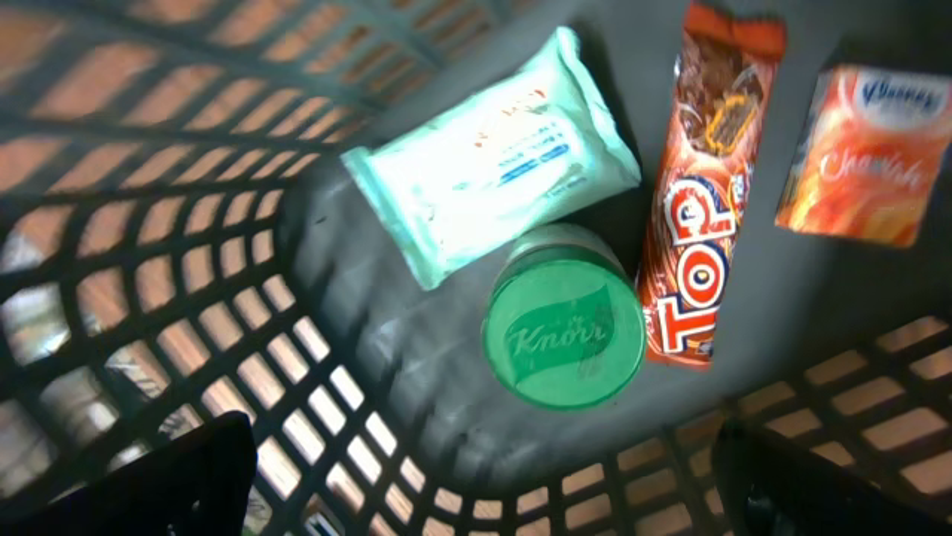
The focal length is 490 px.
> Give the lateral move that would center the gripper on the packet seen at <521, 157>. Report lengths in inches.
Around 0.8 in to the right.
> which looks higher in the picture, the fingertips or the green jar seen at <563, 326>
The green jar seen at <563, 326> is higher in the picture.
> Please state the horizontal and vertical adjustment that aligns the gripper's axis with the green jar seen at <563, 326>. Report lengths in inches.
Move the gripper 1.3 in to the right and 1.2 in down.
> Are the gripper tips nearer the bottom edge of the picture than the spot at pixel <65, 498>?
No.
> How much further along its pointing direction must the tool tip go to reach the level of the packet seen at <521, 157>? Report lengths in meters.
Still 0.166 m.
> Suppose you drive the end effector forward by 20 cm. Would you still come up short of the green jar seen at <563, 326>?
No
